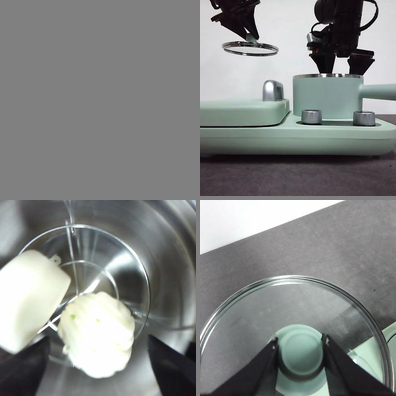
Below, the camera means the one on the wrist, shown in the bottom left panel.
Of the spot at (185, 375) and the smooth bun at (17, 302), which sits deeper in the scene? the smooth bun at (17, 302)
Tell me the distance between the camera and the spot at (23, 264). 0.105 m
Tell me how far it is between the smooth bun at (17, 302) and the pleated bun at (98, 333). 0.050 m
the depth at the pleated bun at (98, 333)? 0.113 m
